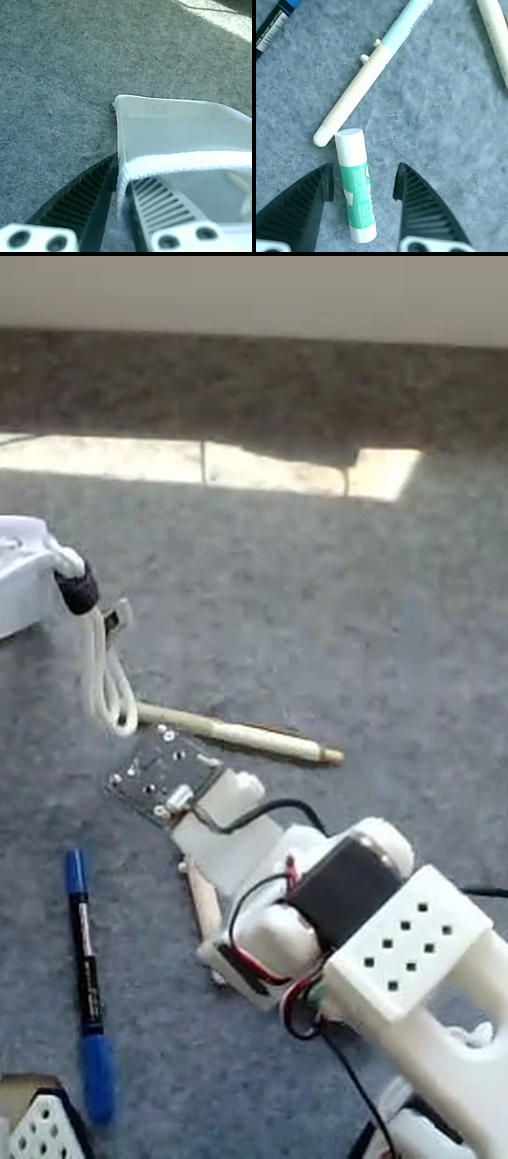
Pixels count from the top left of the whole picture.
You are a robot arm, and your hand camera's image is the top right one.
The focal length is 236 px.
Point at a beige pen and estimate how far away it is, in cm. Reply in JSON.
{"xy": [498, 42], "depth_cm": 15.1}
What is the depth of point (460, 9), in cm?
15.4
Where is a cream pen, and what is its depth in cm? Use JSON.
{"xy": [371, 68], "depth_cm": 15.2}
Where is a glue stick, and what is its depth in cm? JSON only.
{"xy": [355, 189], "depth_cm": 16.0}
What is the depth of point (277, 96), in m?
0.165
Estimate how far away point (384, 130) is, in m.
0.170
